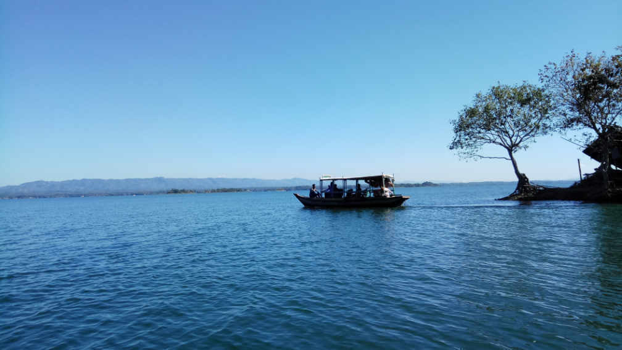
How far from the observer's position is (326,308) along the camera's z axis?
8.61m

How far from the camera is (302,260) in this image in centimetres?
1468

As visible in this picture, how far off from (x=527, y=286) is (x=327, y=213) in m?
29.4

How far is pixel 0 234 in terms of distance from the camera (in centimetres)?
3056

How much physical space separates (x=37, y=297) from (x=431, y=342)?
509 inches

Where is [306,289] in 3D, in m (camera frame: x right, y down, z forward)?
(-0.13, 3.81, 10.42)

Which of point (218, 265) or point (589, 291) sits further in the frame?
point (218, 265)

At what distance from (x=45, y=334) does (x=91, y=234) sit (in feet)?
77.9

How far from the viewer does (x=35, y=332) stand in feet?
26.7

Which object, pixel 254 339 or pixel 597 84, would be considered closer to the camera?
pixel 254 339

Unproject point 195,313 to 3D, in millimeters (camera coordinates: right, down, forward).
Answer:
(-3225, 3890, 8750)

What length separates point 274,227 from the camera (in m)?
28.8

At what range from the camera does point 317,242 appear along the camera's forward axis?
1964 cm

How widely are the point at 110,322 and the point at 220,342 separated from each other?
372 cm

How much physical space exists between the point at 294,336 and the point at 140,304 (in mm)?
5543

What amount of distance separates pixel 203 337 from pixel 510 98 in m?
48.3

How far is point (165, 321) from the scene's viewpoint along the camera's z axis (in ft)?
27.2

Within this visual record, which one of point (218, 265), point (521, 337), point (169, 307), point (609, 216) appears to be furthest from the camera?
point (609, 216)

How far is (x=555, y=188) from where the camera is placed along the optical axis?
43781 mm

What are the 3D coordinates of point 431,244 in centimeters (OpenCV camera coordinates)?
(649, 375, 1680)

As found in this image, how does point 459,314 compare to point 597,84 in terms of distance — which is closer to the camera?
point 459,314

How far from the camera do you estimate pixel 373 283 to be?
10625 millimetres

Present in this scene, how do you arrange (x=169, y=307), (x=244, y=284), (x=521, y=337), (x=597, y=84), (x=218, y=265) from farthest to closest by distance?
(x=597, y=84)
(x=218, y=265)
(x=244, y=284)
(x=169, y=307)
(x=521, y=337)
